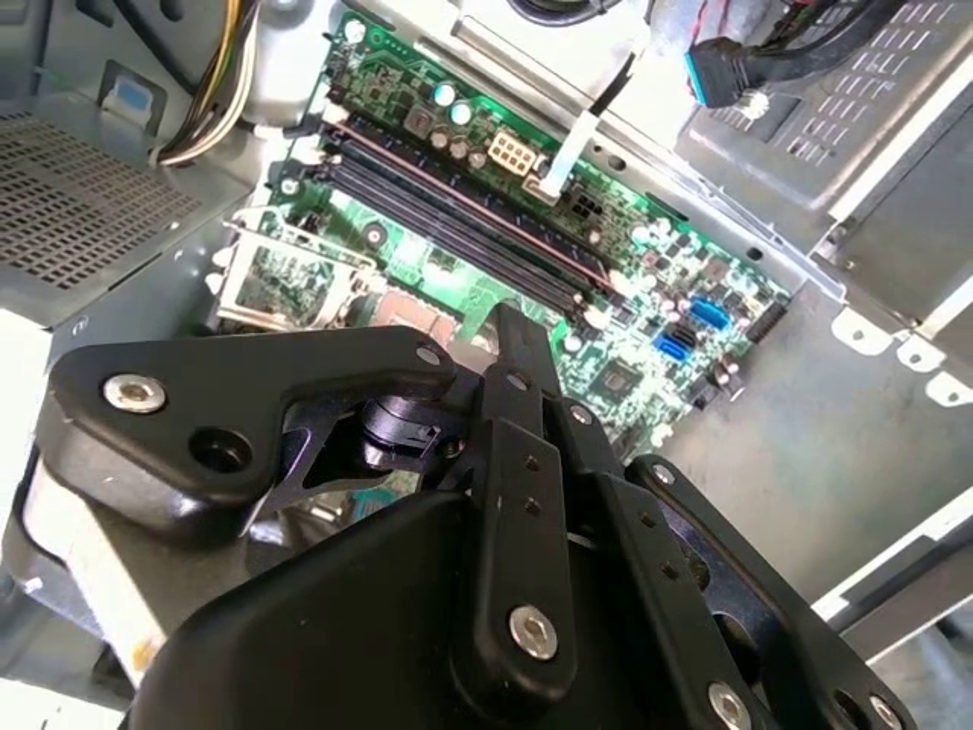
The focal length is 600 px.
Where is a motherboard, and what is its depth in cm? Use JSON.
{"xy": [431, 231], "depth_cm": 28.0}
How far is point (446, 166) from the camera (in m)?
0.26
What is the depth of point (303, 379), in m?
0.09
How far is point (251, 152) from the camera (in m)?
0.28
